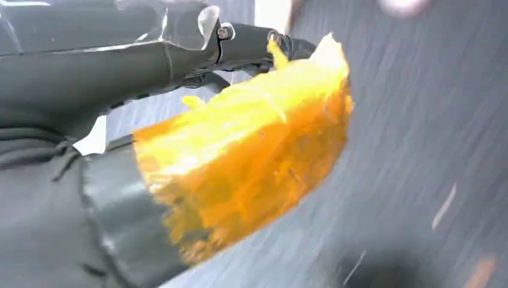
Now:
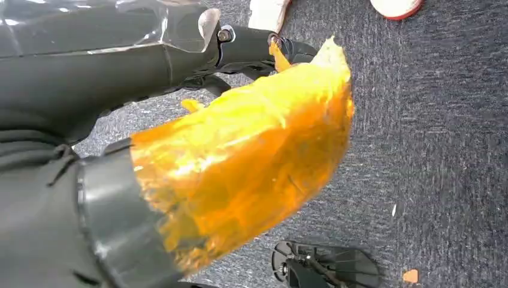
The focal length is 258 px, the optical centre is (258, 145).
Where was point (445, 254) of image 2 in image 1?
out of view
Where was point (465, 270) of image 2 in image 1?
out of view
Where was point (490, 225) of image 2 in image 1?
out of view
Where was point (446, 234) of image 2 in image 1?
out of view
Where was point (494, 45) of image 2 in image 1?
out of view
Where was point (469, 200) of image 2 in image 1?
out of view
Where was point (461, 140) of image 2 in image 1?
out of view
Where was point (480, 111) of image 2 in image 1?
out of view
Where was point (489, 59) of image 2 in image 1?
out of view
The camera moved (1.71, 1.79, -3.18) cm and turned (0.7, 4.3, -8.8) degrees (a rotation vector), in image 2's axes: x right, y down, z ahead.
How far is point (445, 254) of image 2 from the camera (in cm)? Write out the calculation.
Same point in image 1: out of view, so can't triangulate
Estimated depth ~ 43.6 cm
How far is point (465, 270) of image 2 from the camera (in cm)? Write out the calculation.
Same point in image 1: out of view, so can't triangulate
Estimated depth ~ 42.1 cm
